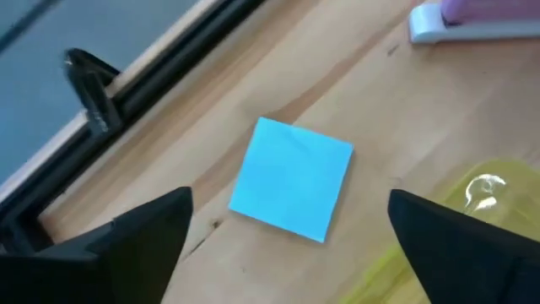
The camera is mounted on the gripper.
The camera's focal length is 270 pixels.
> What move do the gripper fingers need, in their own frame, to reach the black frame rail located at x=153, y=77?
You'd move 11.0cm to the left, 3.8cm up and 13.9cm forward.
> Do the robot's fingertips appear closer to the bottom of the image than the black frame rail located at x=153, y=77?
Yes.
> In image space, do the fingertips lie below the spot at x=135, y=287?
No.
